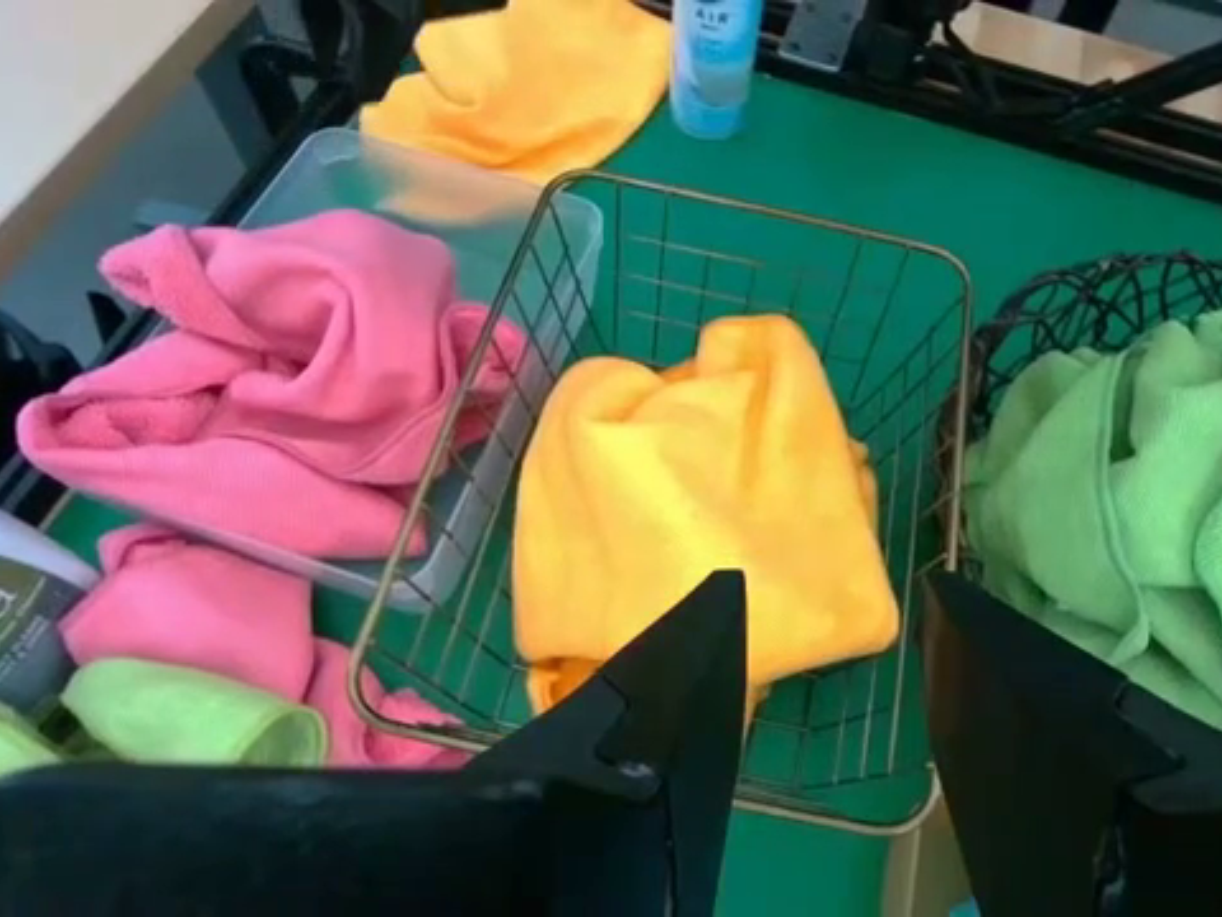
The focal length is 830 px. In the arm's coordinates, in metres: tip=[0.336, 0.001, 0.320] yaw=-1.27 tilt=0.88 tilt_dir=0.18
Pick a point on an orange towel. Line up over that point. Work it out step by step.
Orange towel: at (693, 467)
Spot straight below the gripper: (662, 852)
Offset right in the picture ≈ 0.002 m
Offset up in the picture ≈ 0.147 m
Picture right, in the arm's axes = (cos(yaw), sin(yaw)) = (cos(-1.27), sin(-1.27)) = (0.296, -0.955)
Picture up, in the arm's axes = (-sin(yaw), cos(yaw)) = (0.955, 0.296)
Move = offset right × picture right + offset up × picture up = 0.002 × (0.296, -0.955) + 0.147 × (0.955, 0.296) = (0.141, 0.042) m
Goal = tip + move = (0.336, 0.001) + (0.141, 0.042) = (0.477, 0.043) m
Distance to move = √(0.141² + 0.042²) = 0.147 m
Lined up to begin with (within 0.02 m)? 0.147 ≥ 0.02, so no
